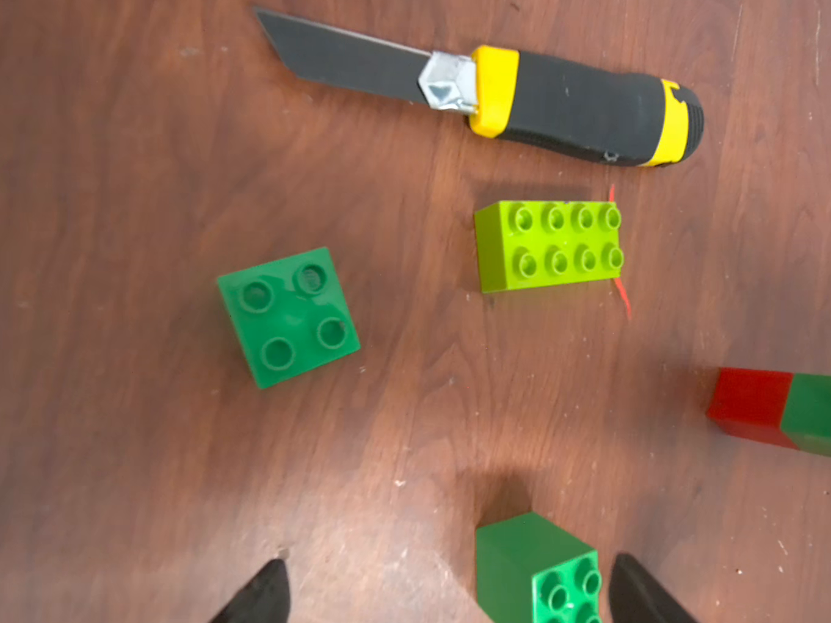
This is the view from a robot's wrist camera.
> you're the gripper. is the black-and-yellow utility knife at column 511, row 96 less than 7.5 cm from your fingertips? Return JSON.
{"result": false}
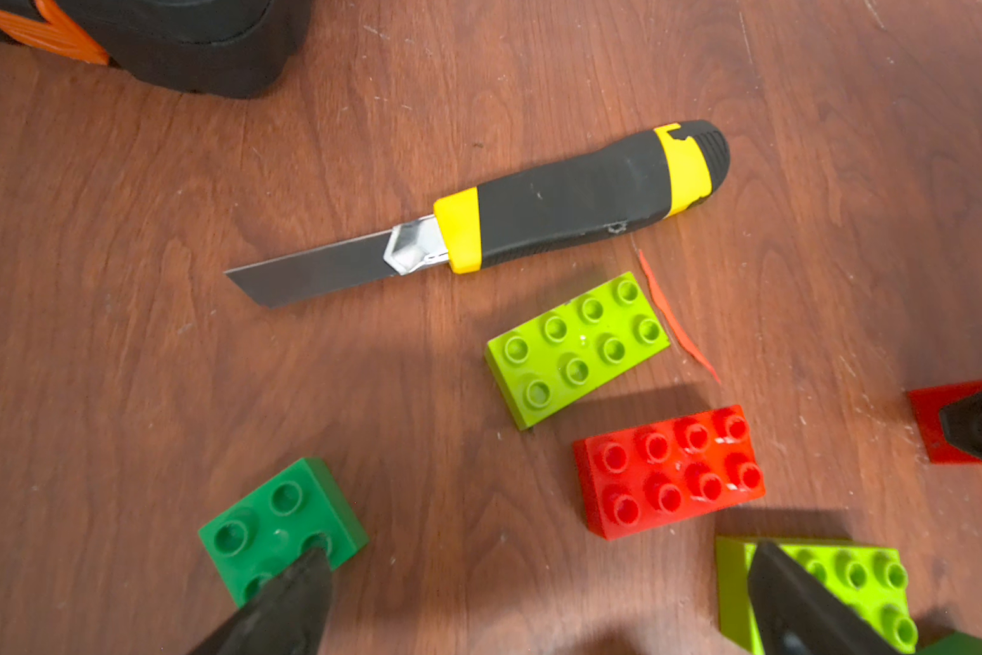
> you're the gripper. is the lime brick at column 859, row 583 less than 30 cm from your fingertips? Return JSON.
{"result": true}
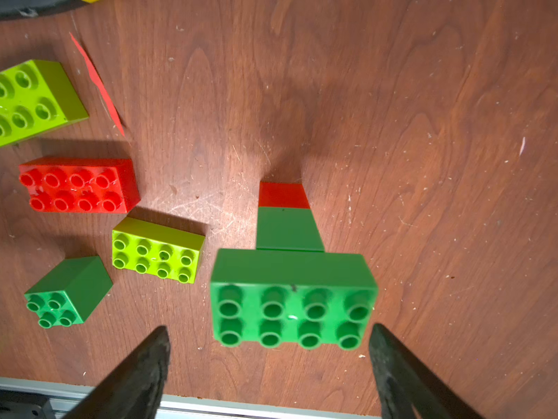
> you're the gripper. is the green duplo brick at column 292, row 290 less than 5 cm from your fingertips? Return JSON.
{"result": true}
